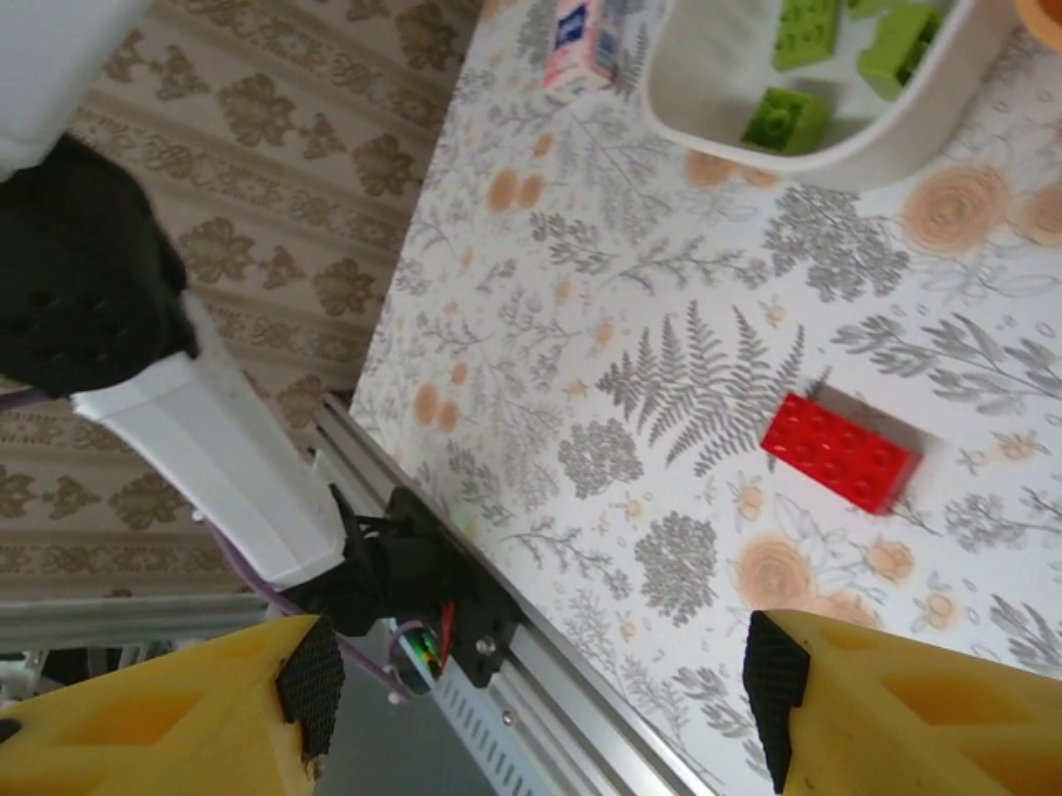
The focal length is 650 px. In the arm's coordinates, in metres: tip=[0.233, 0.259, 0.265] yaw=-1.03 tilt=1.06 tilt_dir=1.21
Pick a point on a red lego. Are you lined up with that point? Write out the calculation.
Red lego: pixel (850, 460)
Where the gripper would land if it went straight down: (1008, 609)
Offset right in the image ≈ -0.043 m
Offset up in the image ≈ 0.064 m
Image right, in the arm's axes = (cos(yaw), sin(yaw)) = (cos(-1.03), sin(-1.03)) = (0.515, -0.857)
Image up, in the arm's axes = (-sin(yaw), cos(yaw)) = (0.857, 0.515)
Move = offset right × image right + offset up × image up = -0.043 × (0.515, -0.857) + 0.064 × (0.857, 0.515) = (0.033, 0.070) m
New position = tip + move = (0.233, 0.259) + (0.033, 0.070) = (0.266, 0.329) m
Distance to move = √(0.033² + 0.070²) = 0.077 m
Lined up (within 0.02 m)? 0.077 ≥ 0.02, so no
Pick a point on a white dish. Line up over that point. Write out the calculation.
White dish: pixel (709, 73)
Where the gripper would land if it went straight down: (1008, 609)
Offset right in the image ≈ -0.081 m
Offset up in the image ≈ 0.304 m
Image right, in the arm's axes = (cos(yaw), sin(yaw)) = (cos(-1.03), sin(-1.03)) = (0.515, -0.857)
Image up, in the arm's axes = (-sin(yaw), cos(yaw)) = (0.857, 0.515)
Move = offset right × image right + offset up × image up = -0.081 × (0.515, -0.857) + 0.304 × (0.857, 0.515) = (0.219, 0.226) m
New position = tip + move = (0.233, 0.259) + (0.219, 0.226) = (0.452, 0.485) m
Distance to move = √(0.219² + 0.226²) = 0.315 m
Already lined up (within 0.02 m)? 0.315 ≥ 0.02, so no
